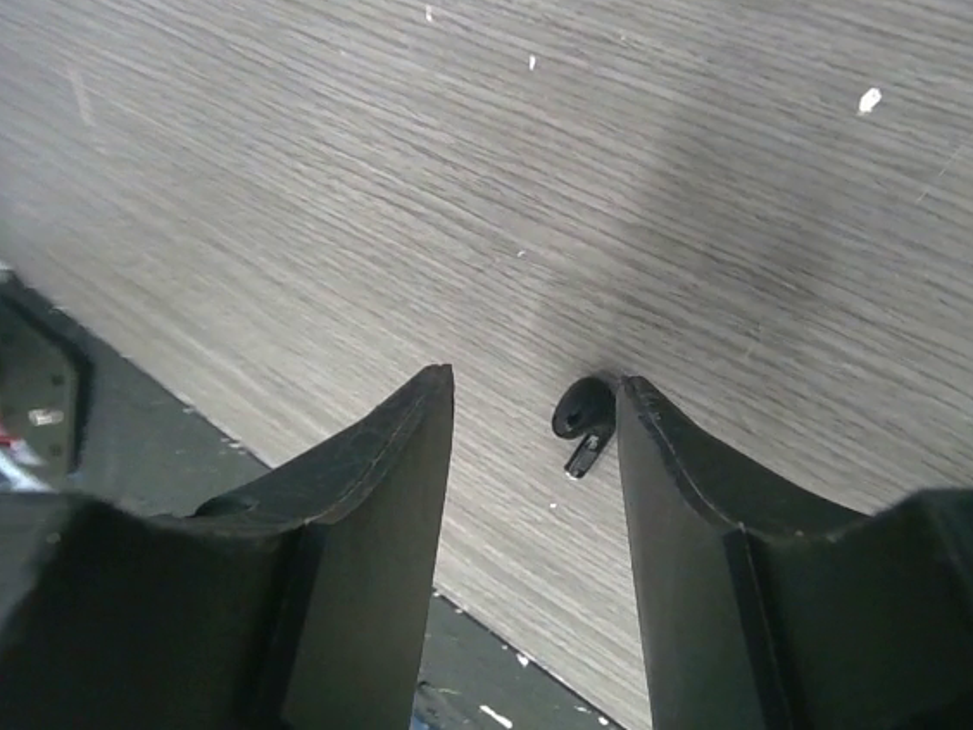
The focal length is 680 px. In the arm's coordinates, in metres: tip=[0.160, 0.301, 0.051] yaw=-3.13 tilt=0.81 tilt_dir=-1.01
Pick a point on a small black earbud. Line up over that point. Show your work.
Small black earbud: pixel (585, 409)
Where the gripper would land: (600, 357)
Offset right in the picture ≈ -0.001 m
Offset up in the picture ≈ -0.014 m
Picture right, in the arm's axes = (cos(yaw), sin(yaw)) = (cos(-3.13), sin(-3.13)) = (-1.000, -0.012)
Picture up, in the arm's axes = (-sin(yaw), cos(yaw)) = (0.012, -1.000)
Move = offset right · picture right + offset up · picture up = -0.001 · (-1.000, -0.012) + (-0.014) · (0.012, -1.000) = (0.001, 0.014) m
Goal = tip + move = (0.160, 0.301) + (0.001, 0.014) = (0.161, 0.315) m
Distance to move = √(0.001² + 0.014²) = 0.014 m
Lined up before the move (within 0.02 m)? 0.014 < 0.02, so yes
